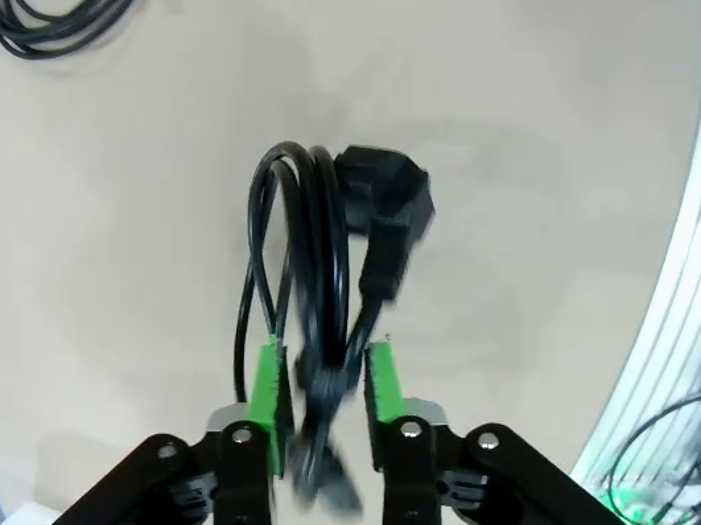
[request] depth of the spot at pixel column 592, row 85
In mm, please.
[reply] The camera is 239 mm from the spot at pixel column 592, row 85.
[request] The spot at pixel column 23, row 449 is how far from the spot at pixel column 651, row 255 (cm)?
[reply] Around 58.5 cm.
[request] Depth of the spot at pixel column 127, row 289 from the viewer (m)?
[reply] It's roughly 0.308 m from the lens.
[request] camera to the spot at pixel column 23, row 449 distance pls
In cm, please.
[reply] About 38.9 cm from the camera.
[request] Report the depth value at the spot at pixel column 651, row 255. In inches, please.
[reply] That's 10.6 in.
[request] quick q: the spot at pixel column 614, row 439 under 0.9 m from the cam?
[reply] yes
